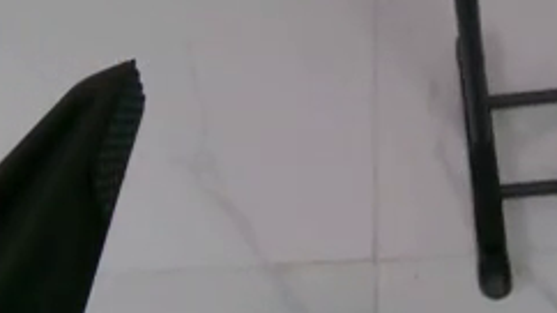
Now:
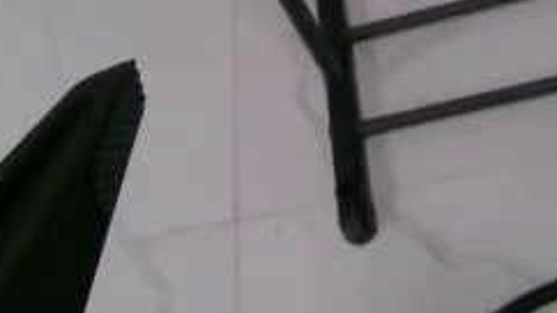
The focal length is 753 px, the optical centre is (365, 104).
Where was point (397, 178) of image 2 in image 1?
[533, 241]
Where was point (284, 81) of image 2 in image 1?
[423, 136]
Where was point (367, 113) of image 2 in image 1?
[504, 178]
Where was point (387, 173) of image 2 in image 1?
[524, 236]
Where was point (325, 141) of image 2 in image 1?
[465, 198]
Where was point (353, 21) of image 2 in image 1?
[492, 90]
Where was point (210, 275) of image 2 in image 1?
[349, 309]
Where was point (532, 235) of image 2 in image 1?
out of view
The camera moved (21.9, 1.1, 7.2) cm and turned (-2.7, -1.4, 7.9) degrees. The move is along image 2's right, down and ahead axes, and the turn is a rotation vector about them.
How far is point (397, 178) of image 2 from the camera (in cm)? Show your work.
In image 1: (533, 241)
Lens distortion: small
With the camera's turn undone = (533, 241) rotated by (2.7, 1.4, -7.9) degrees = (566, 180)
Parallax in x = 566 - 397 = 169 px
Pixels from centre = 566 - 365 = 201 px
Depth = (focal length * move right - pixels from centre * move ahead) / parallax = (753 * 21.9 - 201 * 7.2) / 169 = (16490.7 - 1447.2) / 169 = 15043.5 / 169 = 89.0 cm
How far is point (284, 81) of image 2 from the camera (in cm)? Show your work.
In image 1: (423, 136)
Lens distortion: small
With the camera's turn undone = (423, 136) rotated by (2.7, 1.4, -7.9) degrees = (443, 91)
Parallax in x = 443 - 284 = 159 px
Pixels from centre = 443 - 365 = 78 px
Depth = (focal length * move right - pixels from centre * move ahead) / parallax = (753 * 21.9 - 78 * 7.2) / 159 = (16490.7 - 561.6) / 159 = 15929.1 / 159 = 100.2 cm
